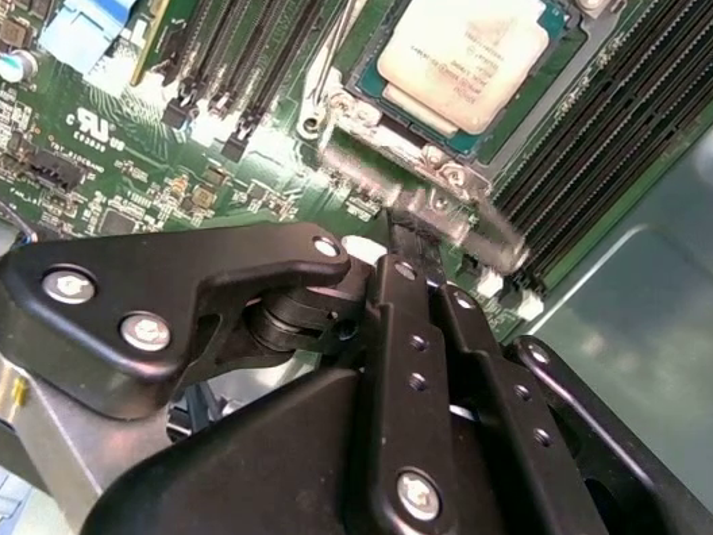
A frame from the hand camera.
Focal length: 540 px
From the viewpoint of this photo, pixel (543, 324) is 22.0 centimeters away.
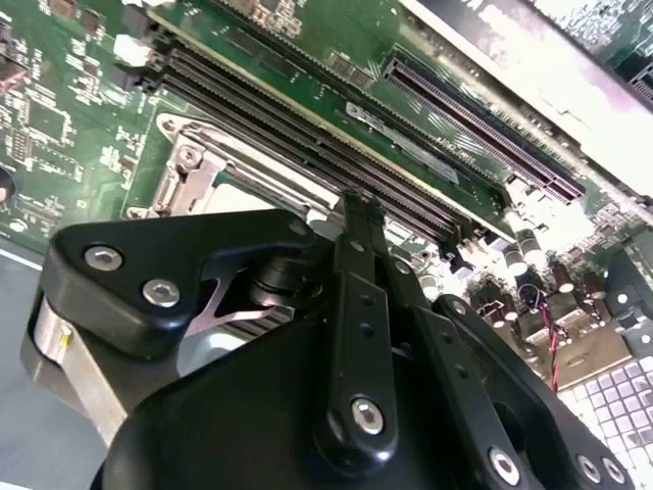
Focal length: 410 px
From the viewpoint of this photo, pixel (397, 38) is 13.1 centimeters away.
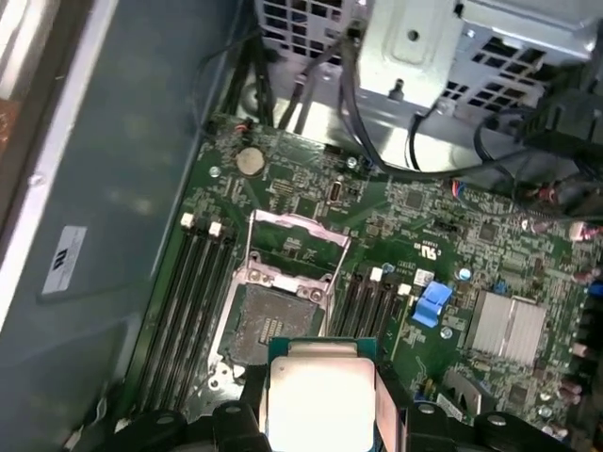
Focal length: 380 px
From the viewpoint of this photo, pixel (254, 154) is 27.1 centimeters away.
